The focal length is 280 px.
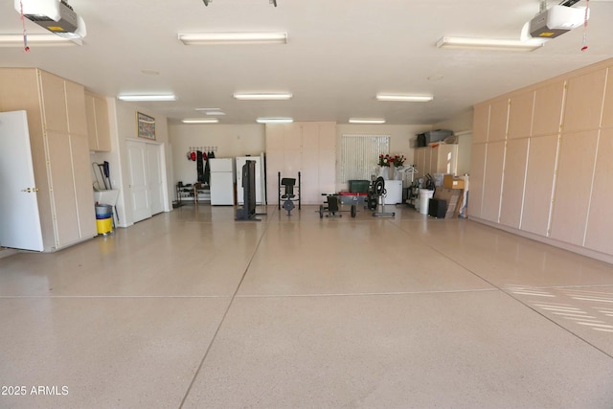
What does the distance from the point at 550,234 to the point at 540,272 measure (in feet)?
5.95

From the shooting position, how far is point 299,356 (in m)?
2.05

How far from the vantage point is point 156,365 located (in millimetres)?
1959

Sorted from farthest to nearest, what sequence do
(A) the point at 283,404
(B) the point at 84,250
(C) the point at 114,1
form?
(B) the point at 84,250
(C) the point at 114,1
(A) the point at 283,404

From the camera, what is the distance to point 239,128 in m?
10.4

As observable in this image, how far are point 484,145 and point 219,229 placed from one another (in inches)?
256

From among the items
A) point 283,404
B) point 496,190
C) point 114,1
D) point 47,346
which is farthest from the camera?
point 496,190

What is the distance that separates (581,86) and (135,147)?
909 cm

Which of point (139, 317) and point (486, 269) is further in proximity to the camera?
point (486, 269)

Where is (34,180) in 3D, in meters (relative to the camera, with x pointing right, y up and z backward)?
(-4.23, 0.37, -4.32)

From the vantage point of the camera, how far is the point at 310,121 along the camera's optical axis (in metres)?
9.64

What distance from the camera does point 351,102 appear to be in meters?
6.70

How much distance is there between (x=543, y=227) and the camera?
5.08 meters

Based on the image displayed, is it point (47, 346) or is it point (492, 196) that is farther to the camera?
point (492, 196)

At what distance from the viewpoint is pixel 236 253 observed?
4508 millimetres

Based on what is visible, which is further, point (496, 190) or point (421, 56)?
point (496, 190)

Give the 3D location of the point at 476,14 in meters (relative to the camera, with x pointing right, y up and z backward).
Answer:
(1.74, 1.95, -2.86)

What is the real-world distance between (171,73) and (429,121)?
326 inches

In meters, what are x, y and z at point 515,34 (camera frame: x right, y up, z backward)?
(2.46, 2.00, -3.28)

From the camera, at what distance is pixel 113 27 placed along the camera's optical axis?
3.05 metres

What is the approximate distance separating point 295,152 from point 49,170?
6619 millimetres

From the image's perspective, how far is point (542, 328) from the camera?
2.40 meters

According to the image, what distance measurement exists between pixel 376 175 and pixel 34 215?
949 cm
